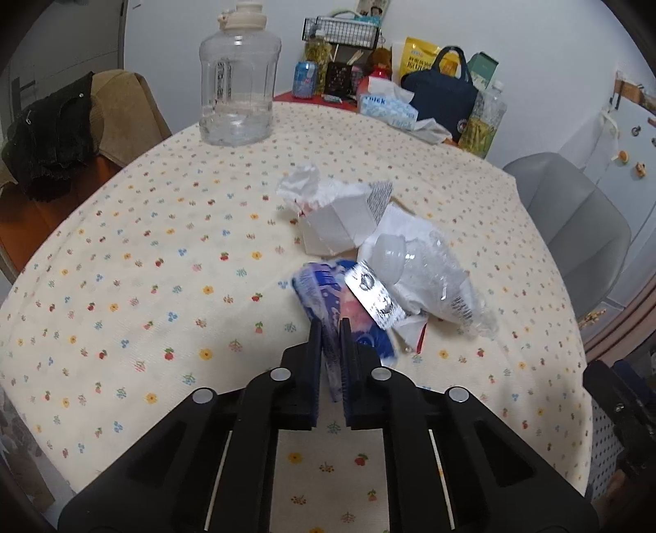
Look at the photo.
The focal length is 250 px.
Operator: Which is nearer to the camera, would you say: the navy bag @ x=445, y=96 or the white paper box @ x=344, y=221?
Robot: white paper box
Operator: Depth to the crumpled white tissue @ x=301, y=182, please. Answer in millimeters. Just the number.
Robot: 201
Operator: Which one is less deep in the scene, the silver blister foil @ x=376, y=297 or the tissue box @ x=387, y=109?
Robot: silver blister foil
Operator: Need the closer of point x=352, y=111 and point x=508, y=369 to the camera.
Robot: point x=508, y=369
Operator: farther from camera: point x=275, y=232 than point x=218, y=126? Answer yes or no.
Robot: no
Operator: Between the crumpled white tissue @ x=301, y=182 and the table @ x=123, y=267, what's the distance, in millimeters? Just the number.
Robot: 170
